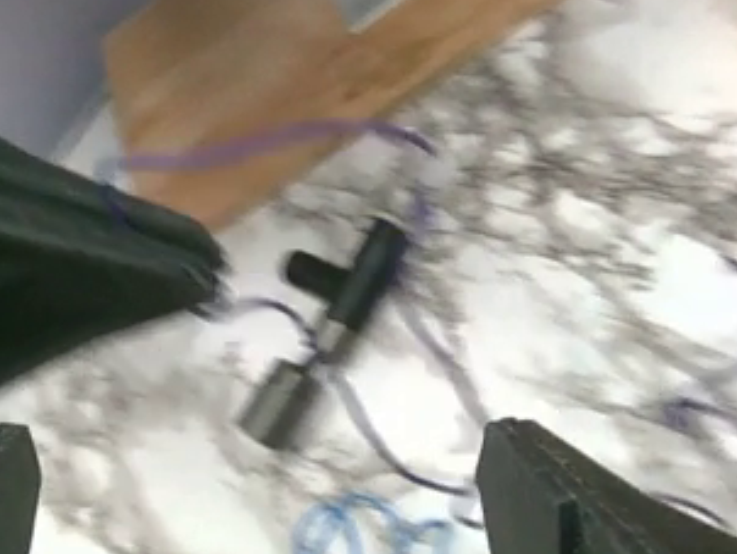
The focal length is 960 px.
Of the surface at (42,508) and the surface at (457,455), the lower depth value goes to the surface at (457,455).
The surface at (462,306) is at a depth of nineteen inches.
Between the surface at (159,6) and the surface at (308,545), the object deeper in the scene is the surface at (159,6).
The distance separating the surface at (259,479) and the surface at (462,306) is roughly five inches.
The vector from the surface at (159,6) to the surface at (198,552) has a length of sixteen inches.
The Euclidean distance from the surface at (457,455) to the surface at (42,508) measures ten inches.
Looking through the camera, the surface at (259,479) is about nineteen inches away.
